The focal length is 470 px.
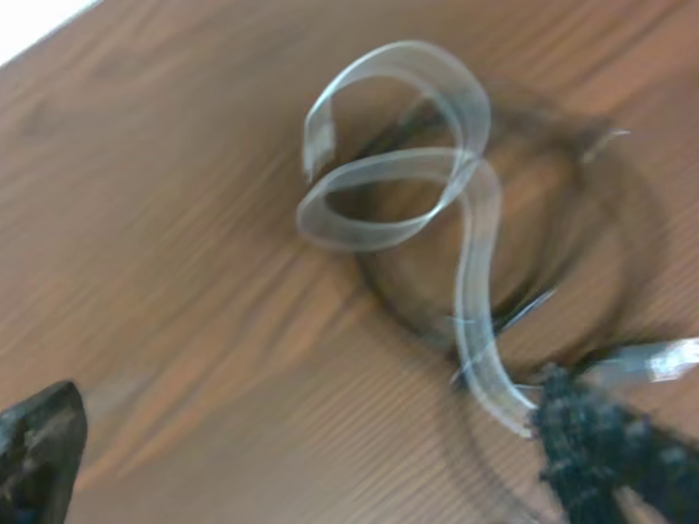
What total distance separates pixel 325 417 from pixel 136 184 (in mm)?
205

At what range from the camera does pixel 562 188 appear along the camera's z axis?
11.02 inches

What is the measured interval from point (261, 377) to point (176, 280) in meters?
0.085

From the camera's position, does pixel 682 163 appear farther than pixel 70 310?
No

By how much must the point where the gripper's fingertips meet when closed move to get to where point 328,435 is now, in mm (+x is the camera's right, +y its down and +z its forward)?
(-2, 61, 166)

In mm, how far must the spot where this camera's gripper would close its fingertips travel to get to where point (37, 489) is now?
48

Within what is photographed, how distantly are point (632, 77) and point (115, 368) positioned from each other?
359 millimetres

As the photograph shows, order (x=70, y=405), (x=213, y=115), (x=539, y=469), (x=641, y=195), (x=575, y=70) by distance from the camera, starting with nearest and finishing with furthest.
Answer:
(x=70, y=405), (x=539, y=469), (x=641, y=195), (x=575, y=70), (x=213, y=115)

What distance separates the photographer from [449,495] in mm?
245

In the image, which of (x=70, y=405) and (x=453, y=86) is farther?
(x=453, y=86)

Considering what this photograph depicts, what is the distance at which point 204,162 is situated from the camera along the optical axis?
1.038ft

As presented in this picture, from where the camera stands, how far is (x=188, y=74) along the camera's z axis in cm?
33.8

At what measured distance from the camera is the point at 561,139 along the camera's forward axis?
0.944ft

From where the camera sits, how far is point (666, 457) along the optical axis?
0.231 ft

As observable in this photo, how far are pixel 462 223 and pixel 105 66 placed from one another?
0.973 feet

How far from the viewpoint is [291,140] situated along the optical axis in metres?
0.312

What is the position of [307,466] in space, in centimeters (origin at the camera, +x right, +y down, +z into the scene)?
(-2.3, 11.2, 25.7)

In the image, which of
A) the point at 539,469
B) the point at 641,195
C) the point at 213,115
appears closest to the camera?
the point at 539,469

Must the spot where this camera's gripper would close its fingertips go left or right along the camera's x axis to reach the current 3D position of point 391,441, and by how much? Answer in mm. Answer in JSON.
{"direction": "right", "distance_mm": 32}

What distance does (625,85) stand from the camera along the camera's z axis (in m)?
0.291

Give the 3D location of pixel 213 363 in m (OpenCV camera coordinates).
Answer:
(-0.083, 0.061, 0.279)

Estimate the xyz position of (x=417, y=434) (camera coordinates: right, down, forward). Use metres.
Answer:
(0.035, 0.091, 0.255)

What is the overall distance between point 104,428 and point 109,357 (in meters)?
0.044

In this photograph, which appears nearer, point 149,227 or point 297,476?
point 297,476

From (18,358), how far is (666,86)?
43.7 cm

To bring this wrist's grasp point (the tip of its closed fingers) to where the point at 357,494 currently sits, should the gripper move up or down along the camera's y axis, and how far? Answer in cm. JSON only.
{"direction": "down", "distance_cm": 8.8}

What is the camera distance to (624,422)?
0.261 ft
